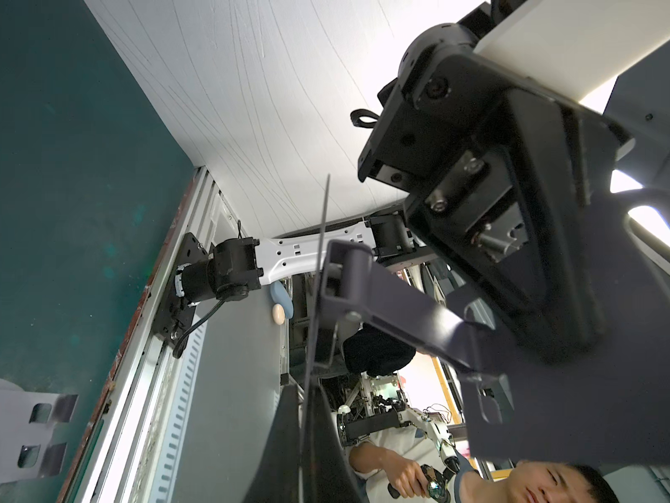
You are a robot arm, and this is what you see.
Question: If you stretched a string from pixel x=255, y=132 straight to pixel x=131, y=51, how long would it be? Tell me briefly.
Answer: From pixel x=255, y=132 to pixel x=131, y=51 it is 25.6 cm.

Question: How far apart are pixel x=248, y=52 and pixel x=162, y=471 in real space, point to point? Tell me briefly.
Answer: The Euclidean distance from pixel x=248, y=52 to pixel x=162, y=471 measures 63.7 cm.

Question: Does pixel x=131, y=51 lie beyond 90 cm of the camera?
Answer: no

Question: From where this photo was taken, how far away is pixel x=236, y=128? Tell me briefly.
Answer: Pixel x=236, y=128 sits 59.9 cm from the camera.

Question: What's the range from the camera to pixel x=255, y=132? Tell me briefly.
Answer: The range from the camera to pixel x=255, y=132 is 61.2 cm.

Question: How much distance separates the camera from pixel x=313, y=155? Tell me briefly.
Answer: Measured from the camera, pixel x=313, y=155 is 67.2 cm away.

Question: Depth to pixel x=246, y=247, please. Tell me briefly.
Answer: Relative to the camera, pixel x=246, y=247 sits at a depth of 44.4 cm.

